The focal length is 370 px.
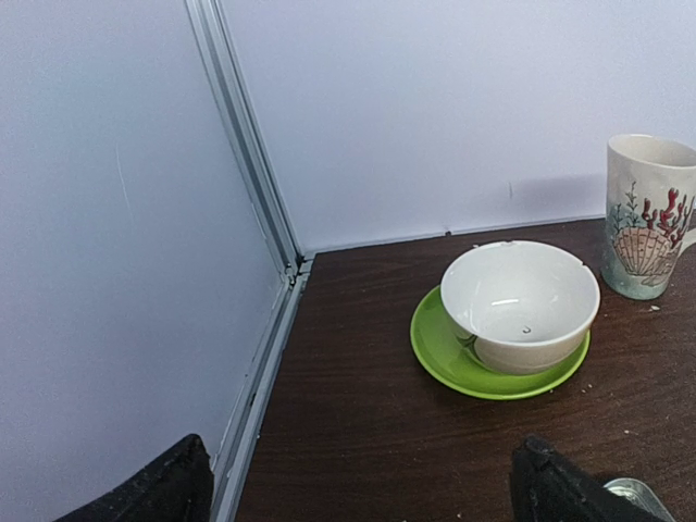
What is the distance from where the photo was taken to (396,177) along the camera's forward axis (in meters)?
0.454

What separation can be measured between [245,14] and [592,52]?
422 mm

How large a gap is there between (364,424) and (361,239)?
29.8 cm

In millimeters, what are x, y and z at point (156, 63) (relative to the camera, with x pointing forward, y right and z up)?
(270, -188, 195)

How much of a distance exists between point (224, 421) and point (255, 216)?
259mm

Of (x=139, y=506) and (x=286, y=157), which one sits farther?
(x=286, y=157)

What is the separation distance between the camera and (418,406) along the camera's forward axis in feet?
0.853

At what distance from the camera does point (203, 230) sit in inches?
13.49

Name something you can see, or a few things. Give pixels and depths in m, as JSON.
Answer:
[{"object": "dark wood table", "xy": [359, 436], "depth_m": 0.249}]

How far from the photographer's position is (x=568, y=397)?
0.229 meters

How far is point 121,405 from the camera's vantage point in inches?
7.95

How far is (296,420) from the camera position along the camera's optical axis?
0.273 metres

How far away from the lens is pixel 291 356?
0.336m

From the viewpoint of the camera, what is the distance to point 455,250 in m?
0.426

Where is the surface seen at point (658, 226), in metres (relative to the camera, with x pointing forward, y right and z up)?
(0.230, 0.249, 0.037)

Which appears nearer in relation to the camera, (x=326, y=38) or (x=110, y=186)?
(x=110, y=186)

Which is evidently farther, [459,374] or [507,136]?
[507,136]

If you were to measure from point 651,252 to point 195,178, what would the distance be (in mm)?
434
